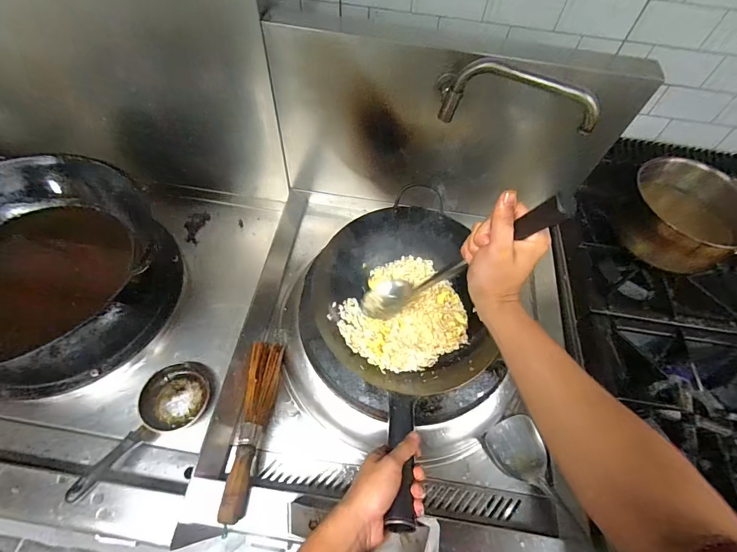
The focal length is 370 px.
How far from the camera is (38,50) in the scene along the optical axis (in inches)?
42.13

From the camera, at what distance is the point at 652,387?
62.8 centimetres

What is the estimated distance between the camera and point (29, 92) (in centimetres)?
112.0

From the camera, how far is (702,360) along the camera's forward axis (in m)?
0.623

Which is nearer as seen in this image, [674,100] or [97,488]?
[97,488]

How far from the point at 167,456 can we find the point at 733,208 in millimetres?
1101

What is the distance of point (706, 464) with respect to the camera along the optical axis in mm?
554

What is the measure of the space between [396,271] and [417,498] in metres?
0.392

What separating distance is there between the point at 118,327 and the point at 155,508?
12.69 inches

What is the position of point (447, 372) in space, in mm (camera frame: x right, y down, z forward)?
(128, 158, 596)

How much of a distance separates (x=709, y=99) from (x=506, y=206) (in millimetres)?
702

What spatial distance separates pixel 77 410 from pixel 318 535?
0.612m

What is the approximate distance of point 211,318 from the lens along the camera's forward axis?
78.9 cm

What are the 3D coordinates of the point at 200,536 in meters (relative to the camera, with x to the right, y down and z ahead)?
(-0.250, 0.388, 0.543)

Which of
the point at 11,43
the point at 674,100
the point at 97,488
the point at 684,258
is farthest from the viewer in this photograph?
the point at 11,43

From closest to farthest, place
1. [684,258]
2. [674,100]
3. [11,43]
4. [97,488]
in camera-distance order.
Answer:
[97,488] < [684,258] < [674,100] < [11,43]

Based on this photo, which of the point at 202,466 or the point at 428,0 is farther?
the point at 428,0

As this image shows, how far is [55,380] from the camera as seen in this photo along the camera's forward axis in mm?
633

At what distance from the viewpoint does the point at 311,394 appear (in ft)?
2.100

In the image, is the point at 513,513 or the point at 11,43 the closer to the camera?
the point at 513,513

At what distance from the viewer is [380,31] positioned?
0.681m

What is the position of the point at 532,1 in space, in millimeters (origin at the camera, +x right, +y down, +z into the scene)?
(275, -463, 616)

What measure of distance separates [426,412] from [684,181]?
657 millimetres
